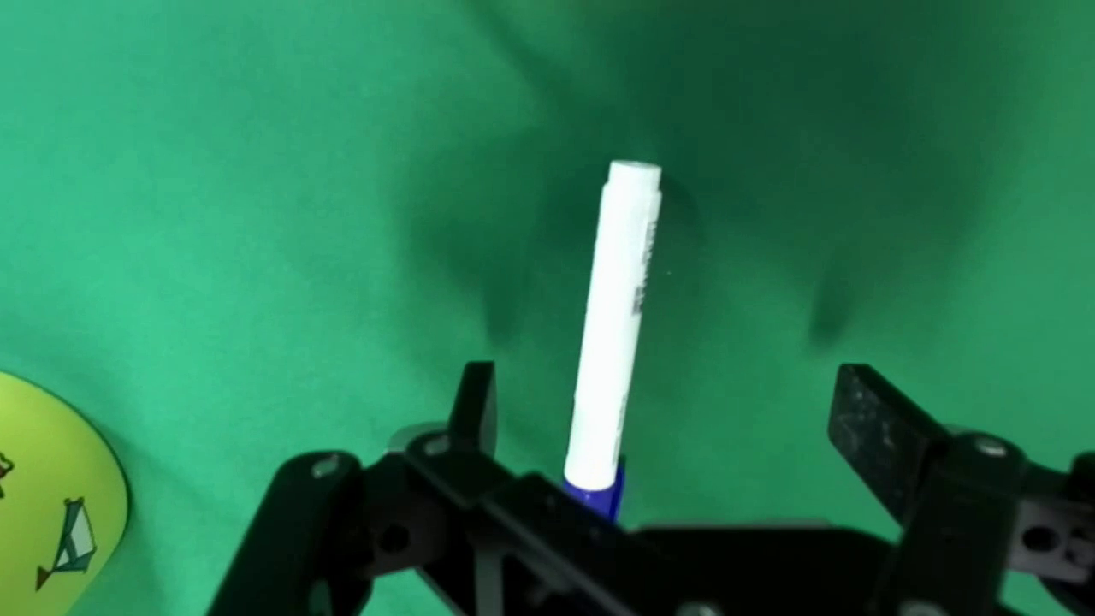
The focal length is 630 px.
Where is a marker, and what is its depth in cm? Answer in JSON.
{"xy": [629, 195], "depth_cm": 15.5}
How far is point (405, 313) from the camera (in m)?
0.18
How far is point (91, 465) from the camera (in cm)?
17.9
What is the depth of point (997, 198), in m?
0.18
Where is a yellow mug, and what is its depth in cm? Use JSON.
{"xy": [62, 480], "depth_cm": 16.8}
